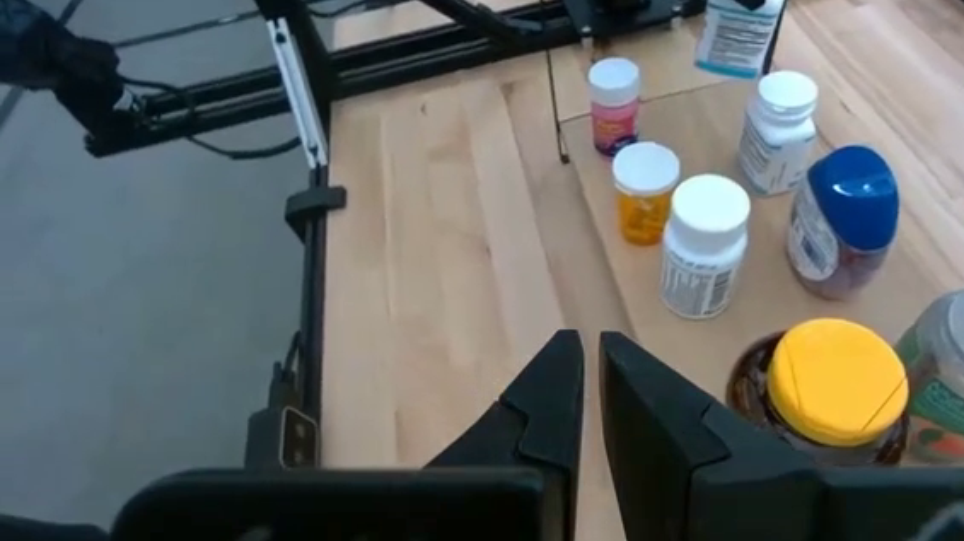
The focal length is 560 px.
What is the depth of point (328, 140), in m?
0.609
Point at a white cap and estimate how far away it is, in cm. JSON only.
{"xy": [645, 161], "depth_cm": 37.5}
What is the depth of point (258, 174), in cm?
191.6
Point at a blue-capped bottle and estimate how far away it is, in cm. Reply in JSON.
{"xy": [843, 224], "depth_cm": 31.6}
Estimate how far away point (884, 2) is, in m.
0.630
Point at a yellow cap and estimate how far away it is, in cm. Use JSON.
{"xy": [836, 383], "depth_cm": 20.4}
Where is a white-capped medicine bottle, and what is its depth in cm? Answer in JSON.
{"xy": [710, 202], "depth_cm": 31.2}
